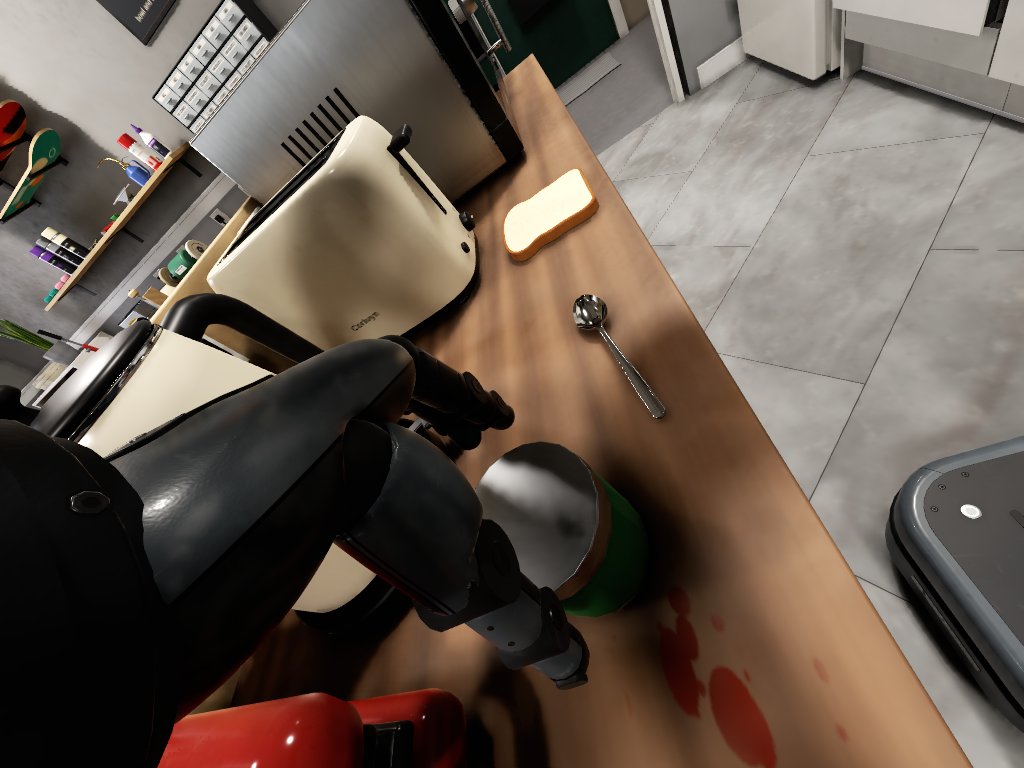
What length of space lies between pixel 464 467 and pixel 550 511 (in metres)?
0.161

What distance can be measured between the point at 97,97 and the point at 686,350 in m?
3.016

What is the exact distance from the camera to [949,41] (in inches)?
43.20

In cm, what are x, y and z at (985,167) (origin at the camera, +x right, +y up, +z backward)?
(132.5, 60.6, -107.6)

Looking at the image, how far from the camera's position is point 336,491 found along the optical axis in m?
0.071

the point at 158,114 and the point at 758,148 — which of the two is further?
the point at 158,114

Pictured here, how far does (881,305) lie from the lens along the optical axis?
3.414 ft

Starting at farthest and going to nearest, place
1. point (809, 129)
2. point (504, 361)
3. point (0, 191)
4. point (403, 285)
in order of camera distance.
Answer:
point (0, 191), point (809, 129), point (403, 285), point (504, 361)

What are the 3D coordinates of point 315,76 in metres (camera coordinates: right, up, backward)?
(-0.252, 0.394, -0.492)

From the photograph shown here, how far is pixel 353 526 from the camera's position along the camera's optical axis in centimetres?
8.2

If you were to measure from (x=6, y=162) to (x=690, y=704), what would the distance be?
11.634 feet

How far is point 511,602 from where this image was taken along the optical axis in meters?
0.100

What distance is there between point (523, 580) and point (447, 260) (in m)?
0.378

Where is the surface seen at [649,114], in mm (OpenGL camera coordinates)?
(799, 1566, -2233)

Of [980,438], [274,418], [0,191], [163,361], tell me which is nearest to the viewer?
[274,418]

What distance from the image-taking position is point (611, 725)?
18.3 centimetres

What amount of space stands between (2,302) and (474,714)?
170.22 inches

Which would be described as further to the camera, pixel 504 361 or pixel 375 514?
pixel 504 361

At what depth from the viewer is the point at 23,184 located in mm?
1933

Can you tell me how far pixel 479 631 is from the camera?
0.108 meters

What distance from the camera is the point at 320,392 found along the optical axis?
0.082 m

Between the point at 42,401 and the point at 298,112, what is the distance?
4.163 metres

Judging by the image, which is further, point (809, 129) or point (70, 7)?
point (70, 7)
